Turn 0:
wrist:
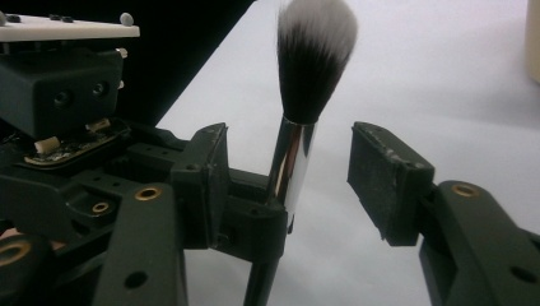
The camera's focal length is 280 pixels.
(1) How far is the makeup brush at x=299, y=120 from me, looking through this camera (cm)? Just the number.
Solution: 8.4
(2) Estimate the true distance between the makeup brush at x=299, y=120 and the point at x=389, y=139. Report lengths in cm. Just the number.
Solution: 3.1
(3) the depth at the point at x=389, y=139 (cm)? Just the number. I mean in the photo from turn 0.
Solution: 9.0
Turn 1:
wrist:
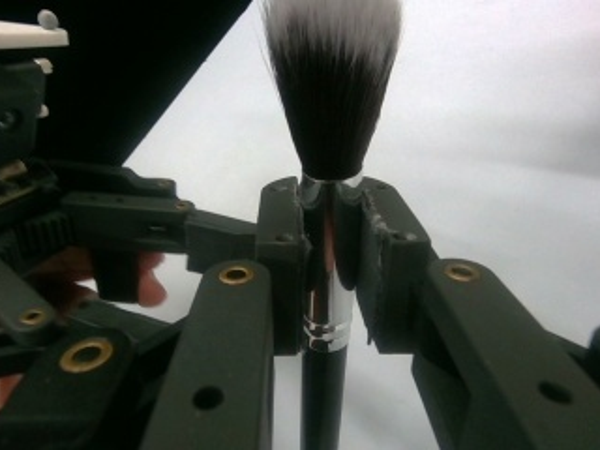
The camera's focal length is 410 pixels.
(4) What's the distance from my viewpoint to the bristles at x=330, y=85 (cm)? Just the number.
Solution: 7.6
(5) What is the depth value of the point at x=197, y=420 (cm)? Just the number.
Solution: 4.5
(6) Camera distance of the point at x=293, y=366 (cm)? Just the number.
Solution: 21.5
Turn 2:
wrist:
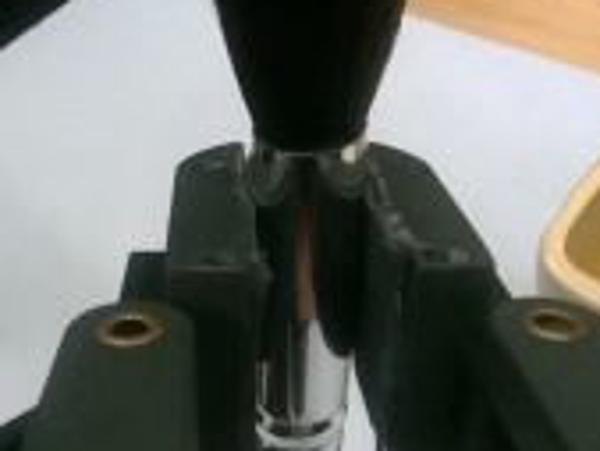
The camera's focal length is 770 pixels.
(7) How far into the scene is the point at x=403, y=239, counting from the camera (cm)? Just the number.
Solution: 8.5
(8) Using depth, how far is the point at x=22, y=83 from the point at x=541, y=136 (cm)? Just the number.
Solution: 33.7
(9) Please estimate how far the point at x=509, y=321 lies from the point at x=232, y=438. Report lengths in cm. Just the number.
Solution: 3.1
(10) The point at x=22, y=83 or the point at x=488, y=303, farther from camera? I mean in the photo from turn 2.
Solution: point at x=22, y=83
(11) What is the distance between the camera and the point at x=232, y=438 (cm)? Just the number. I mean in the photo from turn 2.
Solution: 8.3
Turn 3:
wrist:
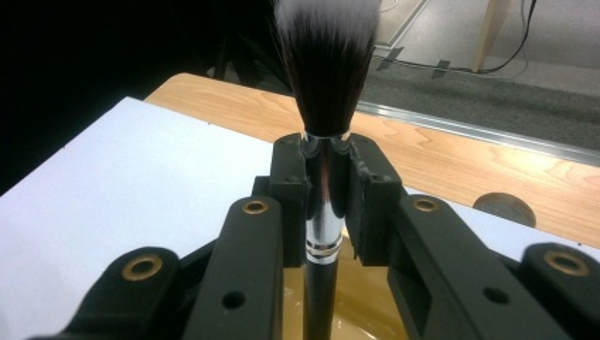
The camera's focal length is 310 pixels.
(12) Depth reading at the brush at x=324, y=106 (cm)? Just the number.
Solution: 8.5
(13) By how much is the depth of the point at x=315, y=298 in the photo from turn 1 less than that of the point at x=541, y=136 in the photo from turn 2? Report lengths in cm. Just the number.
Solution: 28.9
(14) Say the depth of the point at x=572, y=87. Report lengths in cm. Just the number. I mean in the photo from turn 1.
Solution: 21.4
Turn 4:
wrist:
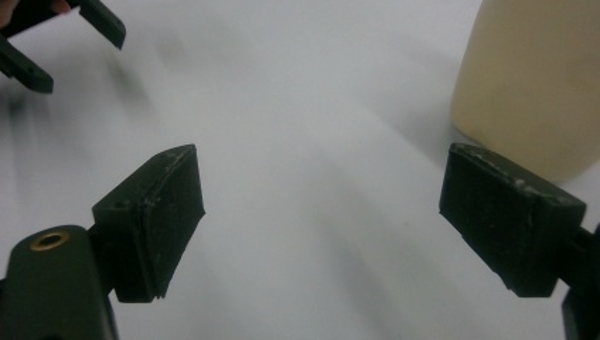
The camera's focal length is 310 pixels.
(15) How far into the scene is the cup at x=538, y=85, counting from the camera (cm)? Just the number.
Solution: 14.1
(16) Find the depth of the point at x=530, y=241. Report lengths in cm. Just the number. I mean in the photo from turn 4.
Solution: 6.9
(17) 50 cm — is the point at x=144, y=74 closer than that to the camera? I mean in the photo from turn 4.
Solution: Yes
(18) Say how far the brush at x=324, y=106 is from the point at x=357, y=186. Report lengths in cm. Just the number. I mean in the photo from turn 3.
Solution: 2.4
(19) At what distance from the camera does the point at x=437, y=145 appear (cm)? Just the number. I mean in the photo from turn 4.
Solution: 21.0
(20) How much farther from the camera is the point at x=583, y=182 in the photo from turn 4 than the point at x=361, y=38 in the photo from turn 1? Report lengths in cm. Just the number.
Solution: 10.8
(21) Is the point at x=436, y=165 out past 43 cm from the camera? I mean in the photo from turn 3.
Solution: No
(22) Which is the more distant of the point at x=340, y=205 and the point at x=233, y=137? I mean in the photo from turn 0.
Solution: point at x=233, y=137
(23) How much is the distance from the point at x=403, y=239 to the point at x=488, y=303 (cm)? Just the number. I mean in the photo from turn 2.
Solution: 1.1
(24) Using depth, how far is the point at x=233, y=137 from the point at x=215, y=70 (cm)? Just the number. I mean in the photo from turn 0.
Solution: 18.3
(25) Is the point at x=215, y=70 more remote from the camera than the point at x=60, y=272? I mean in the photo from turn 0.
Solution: Yes
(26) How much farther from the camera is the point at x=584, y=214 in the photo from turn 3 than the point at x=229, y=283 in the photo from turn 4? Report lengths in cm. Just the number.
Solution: 8.1
